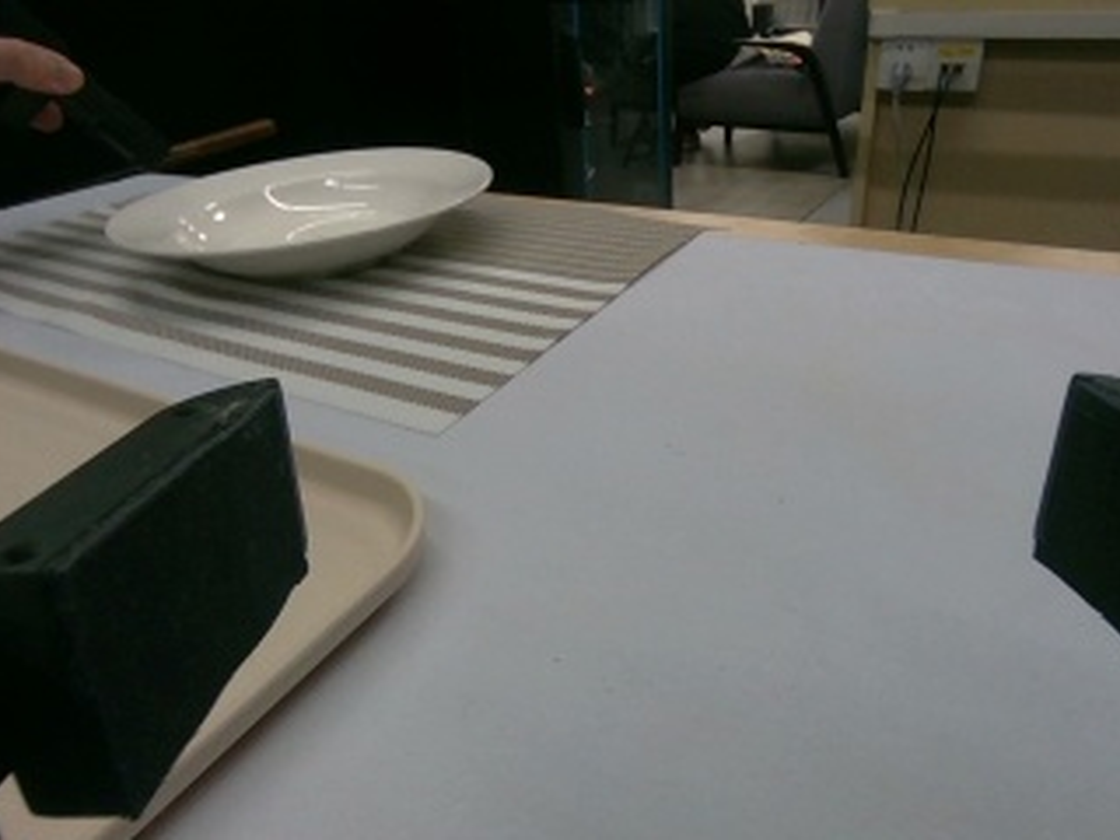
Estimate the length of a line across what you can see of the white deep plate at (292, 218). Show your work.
Actual size ≈ 18.9 cm
Opposite edges: (118, 243), (482, 191)
Size in pixels = √((482 − 118)² + (243 − 191)²) = 368 px
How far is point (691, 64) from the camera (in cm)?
268.3
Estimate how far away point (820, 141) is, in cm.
362.9
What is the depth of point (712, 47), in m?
2.659
